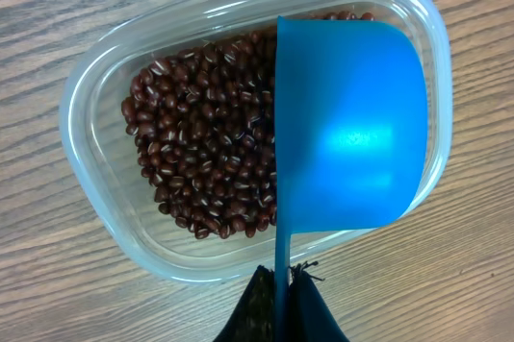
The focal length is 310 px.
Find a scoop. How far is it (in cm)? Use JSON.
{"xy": [351, 116], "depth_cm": 10.2}
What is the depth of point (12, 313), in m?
0.206
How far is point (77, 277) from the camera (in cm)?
20.7
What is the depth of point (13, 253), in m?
0.191
